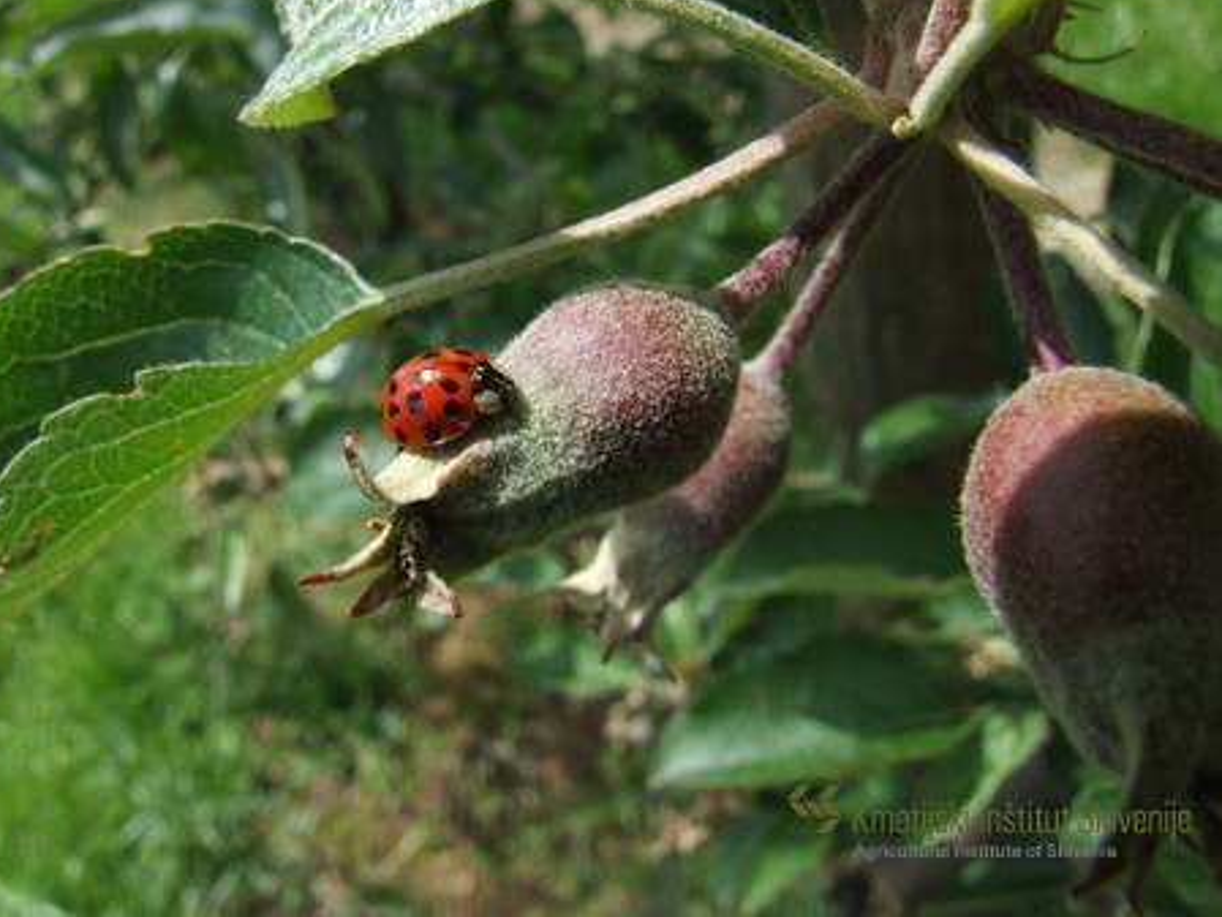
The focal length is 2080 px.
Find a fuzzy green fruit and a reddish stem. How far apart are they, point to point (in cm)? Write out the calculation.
Fuzzy green fruit: at (562, 436), depth ≈ 11.1 cm
Reddish stem: at (823, 281), depth ≈ 13.0 cm
Difference across the image ≈ 1.9 cm
Depth difference = 13.0 - 11.1 = 1.9 cm
Distance = sqrt(difference across the image^2 + depth difference^2) = sqrt(1.9^2 + 1.9^2) = 2.7 cm
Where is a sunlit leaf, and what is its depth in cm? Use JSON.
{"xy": [126, 387], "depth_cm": 12.3}
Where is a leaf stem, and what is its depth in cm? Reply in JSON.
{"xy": [627, 216], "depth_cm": 11.6}
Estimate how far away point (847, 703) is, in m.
0.17
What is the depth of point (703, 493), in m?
0.13
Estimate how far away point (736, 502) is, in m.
0.13
